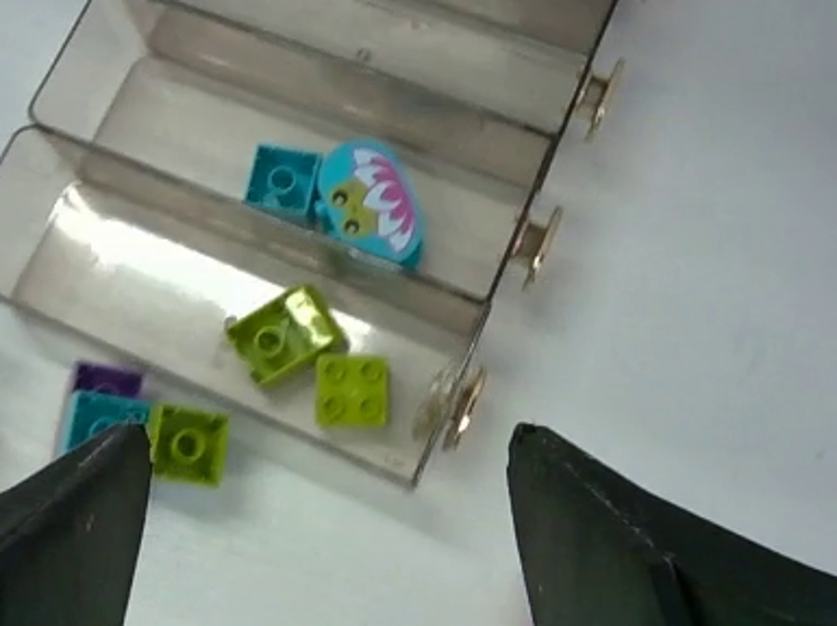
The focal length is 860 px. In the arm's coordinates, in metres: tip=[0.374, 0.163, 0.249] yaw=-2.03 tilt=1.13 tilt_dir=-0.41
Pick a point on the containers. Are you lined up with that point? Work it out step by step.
Containers: pixel (105, 248)
Spot straight below the gripper: (386, 515)
Error right in the picture ≈ -0.139 m
Error up in the picture ≈ 0.132 m
Picture right, in the arm's axes = (cos(yaw), sin(yaw)) = (cos(-2.03), sin(-2.03)) = (-0.443, -0.896)
Picture up, in the arm's axes = (-sin(yaw), cos(yaw)) = (0.896, -0.443)
Move = error right × picture right + error up × picture up = -0.139 × (-0.443, -0.896) + 0.132 × (0.896, -0.443) = (0.180, 0.066) m
Target = tip + move = (0.374, 0.163) + (0.180, 0.066) = (0.554, 0.229) m
Distance to move = √(0.180² + 0.066²) = 0.192 m
Lined up (within 0.02 m)? 0.192 ≥ 0.02, so no
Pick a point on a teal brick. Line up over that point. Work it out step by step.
Teal brick: pixel (279, 179)
Spot straight below the gripper: (386, 515)
Error right in the picture ≈ -0.048 m
Error up in the picture ≈ 0.158 m
Picture right, in the arm's axes = (cos(yaw), sin(yaw)) = (cos(-2.03), sin(-2.03)) = (-0.443, -0.896)
Picture up, in the arm's axes = (-sin(yaw), cos(yaw)) = (0.896, -0.443)
Move = error right × picture right + error up × picture up = -0.048 × (-0.443, -0.896) + 0.158 × (0.896, -0.443) = (0.163, -0.027) m
Target = tip + move = (0.374, 0.163) + (0.163, -0.027) = (0.537, 0.136) m
Distance to move = √(0.163² + (-0.027)²) = 0.165 m
Lined up already (within 0.02 m)? 0.165 ≥ 0.02, so no
